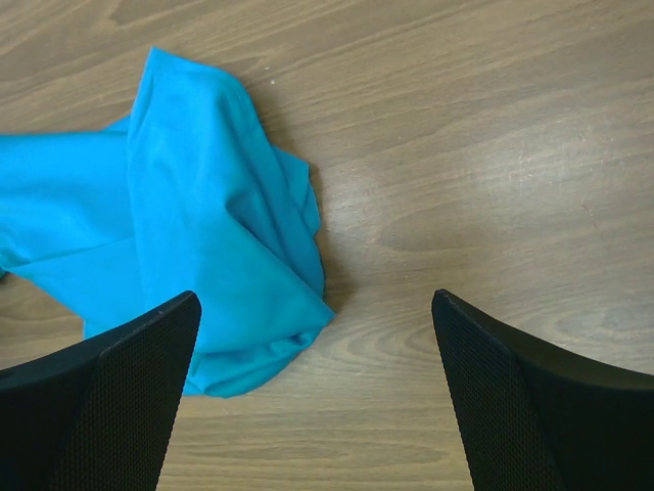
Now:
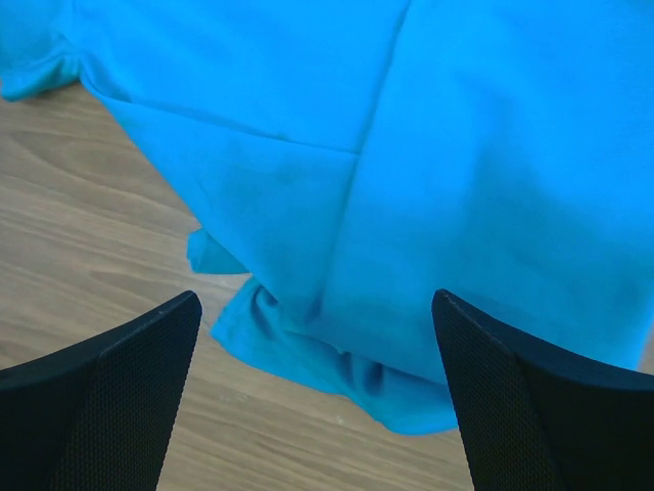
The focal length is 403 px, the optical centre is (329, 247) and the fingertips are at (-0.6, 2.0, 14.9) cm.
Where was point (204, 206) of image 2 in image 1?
[78, 304]
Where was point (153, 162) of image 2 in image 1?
[50, 293]
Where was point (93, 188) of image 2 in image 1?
[44, 323]
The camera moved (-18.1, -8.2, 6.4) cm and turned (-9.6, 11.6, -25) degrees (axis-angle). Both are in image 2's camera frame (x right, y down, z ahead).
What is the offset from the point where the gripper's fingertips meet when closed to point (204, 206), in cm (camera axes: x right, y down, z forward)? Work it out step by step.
In image 1: (78, 304)
Lens distortion: small
Corrected for the turn = (78, 304) rotated by (9.6, -11.6, 25) degrees = (-41, 90)
Parallax in x = -41 − 204 = -245 px
Pixels from centre = -41 − 329 = -370 px
Depth = (focal length × move right − pixels from centre × move ahead) ÷ parallax = (403 × (-18.1) − (-370) × 6.4) ÷ (-245) = (-7294.3 − (-2368)) ÷ (-245) = -4926.3 ÷ (-245) = 20.1 cm
Right of the camera = (x − centre x) × depth ÷ focal length = (204 − 329) × 20.1 ÷ 403 = -6.2 cm
Down from the camera = (y − centre y) × depth ÷ focal length = (206 − 247) × 20.1 ÷ 403 = -2.0 cm
Offset = (right, down, depth) − fingertips = (-6.2, -2.0, 20.1) − (-0.6, 2.0, 14.9) = (-5.6, -4.0, 5.2) cm
Would closing now pinch that exact spot? no
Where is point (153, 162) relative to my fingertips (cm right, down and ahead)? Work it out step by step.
In image 1: (50, 293)
Lens distortion: small
Corrected for the turn = (50, 293) rotated by (9.6, -11.6, 25) degrees = (-74, 61)
Parallax in x = -74 − 153 = -227 px
Pixels from centre = -74 − 329 = -403 px
Depth = (focal length × move right − pixels from centre × move ahead) ÷ parallax = (403 × (-18.1) − (-403) × 6.4) ÷ (-227) = (-7294.3 − (-2579.2)) ÷ (-227) = -4715.1 ÷ (-227) = 20.8 cm
Right of the camera = (x − centre x) × depth ÷ focal length = (153 − 329) × 20.8 ÷ 403 = -9.1 cm
Down from the camera = (y − centre y) × depth ÷ focal length = (162 − 247) × 20.8 ÷ 403 = -4.4 cm
Offset = (right, down, depth) − fingertips = (-9.1, -4.4, 20.8) − (-0.6, 2.0, 14.9) = (-8.5, -6.4, 5.9) cm
Would closing now pinch that exact spot? no
